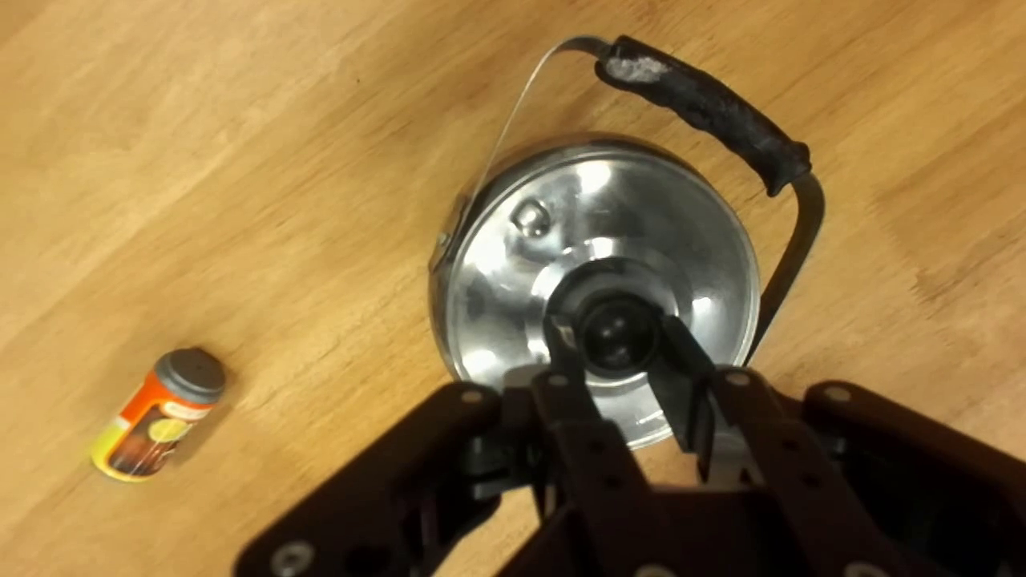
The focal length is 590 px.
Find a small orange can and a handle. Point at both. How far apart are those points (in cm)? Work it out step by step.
Small orange can: at (179, 391), depth ≈ 23.4 cm
Handle: at (636, 69), depth ≈ 17.7 cm
Offset in the image plane ≈ 20.1 cm
Depth offset = 23.4 - 17.7 = 5.7 cm
Total distance = √(offset in the image plane² + depth offset²) = √(20.1² + 5.7²) = 20.9 cm
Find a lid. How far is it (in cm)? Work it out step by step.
Location: (599, 221)
Edge pixels: (449, 272), (749, 244)
Span in the image = √((749 - 449)² + (272 - 244)²) = 301 px
True span ≈ 9.0 cm
Depth = focal length · true span / span in the image = 590 · 9.0 / 301 = 17.6 cm
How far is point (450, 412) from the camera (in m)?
0.113
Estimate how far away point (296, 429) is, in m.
0.271
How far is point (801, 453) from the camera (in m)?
0.095
